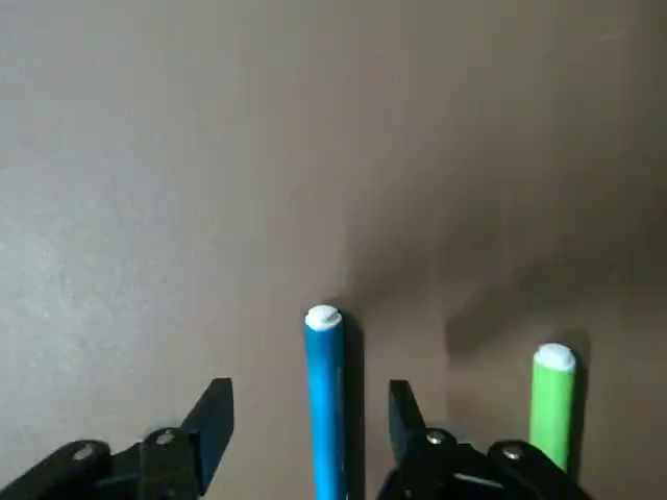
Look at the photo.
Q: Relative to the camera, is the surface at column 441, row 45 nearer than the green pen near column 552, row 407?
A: Yes
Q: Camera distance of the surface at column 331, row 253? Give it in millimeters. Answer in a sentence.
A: The distance from the camera to the surface at column 331, row 253 is 165 millimeters.
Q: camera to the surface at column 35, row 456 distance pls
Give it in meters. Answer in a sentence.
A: The distance between the lens and the surface at column 35, row 456 is 0.21 meters.
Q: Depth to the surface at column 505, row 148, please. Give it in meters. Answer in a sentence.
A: The camera sees the surface at column 505, row 148 at a depth of 0.15 meters.
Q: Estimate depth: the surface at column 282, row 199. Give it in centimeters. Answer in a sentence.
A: Relative to the camera, the surface at column 282, row 199 sits at a depth of 16 centimeters.
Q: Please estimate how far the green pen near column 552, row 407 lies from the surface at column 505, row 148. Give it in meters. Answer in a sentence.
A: A string stretched from the green pen near column 552, row 407 to the surface at column 505, row 148 would measure 0.11 meters.
